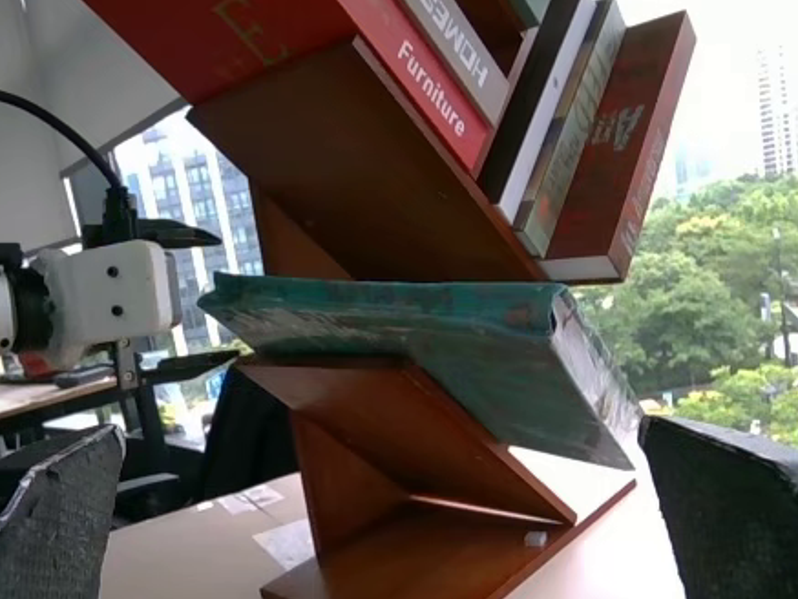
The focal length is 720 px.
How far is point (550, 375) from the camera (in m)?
0.30
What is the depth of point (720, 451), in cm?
8.2
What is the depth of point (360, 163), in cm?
39.4
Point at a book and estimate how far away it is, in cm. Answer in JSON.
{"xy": [599, 227], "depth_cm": 37.9}
